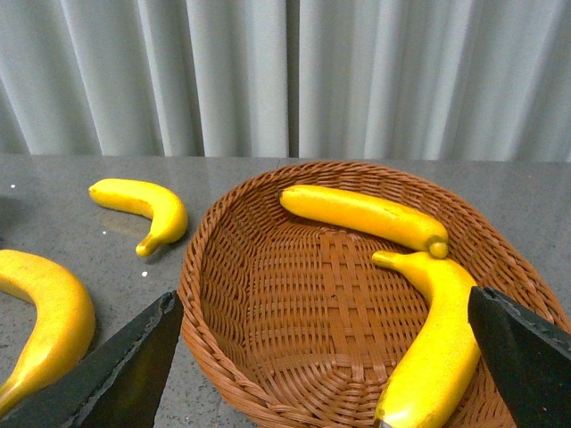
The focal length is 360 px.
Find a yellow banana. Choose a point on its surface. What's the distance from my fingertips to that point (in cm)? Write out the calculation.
Where the fingertips would meet: at (313, 298), depth ≈ 10.0 cm
Yellow banana: at (381, 218), depth ≈ 36.0 cm
Ahead = object depth - fingertip depth = 36.0 - 10.0 = 26.0 cm
Right of the fingertips ≈ 8.9 cm
Down from the fingertips ≈ -2.3 cm
Distance = sqrt(ahead^2 + right^2 + down^2) = sqrt(26.0^2 + 8.9^2 + (-2.3)^2) = 27.6 cm
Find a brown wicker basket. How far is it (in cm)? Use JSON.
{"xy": [298, 329], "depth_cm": 27.9}
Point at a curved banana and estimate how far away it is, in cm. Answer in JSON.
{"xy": [58, 342], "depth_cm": 24.0}
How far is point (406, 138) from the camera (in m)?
0.642
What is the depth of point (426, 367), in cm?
20.2
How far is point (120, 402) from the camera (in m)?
0.070
